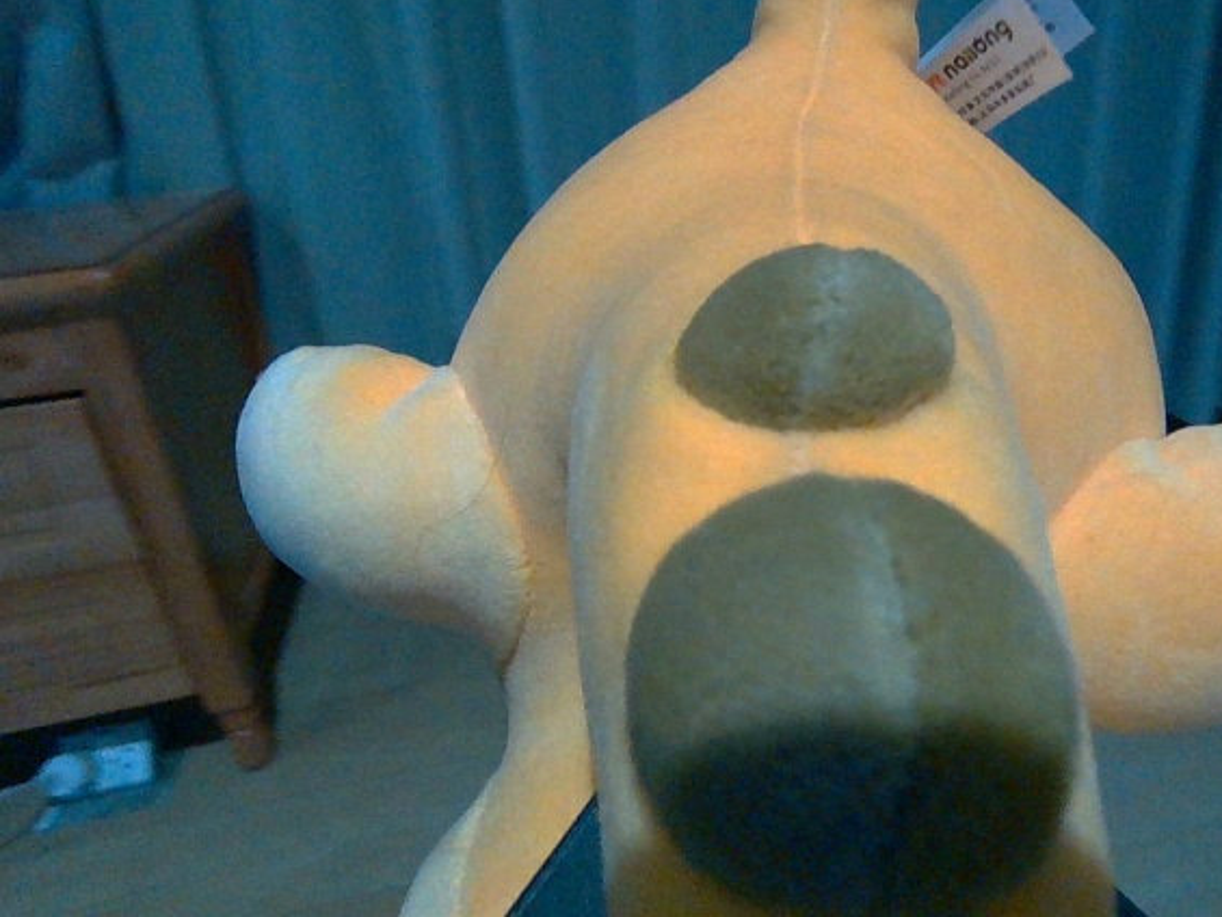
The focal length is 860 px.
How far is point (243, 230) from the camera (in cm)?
93.7
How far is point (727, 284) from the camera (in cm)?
6.7
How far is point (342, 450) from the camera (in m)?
0.125
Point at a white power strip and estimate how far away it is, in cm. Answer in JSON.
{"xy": [89, 764], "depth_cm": 82.1}
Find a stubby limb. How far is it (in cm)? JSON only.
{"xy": [366, 463], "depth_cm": 12.3}
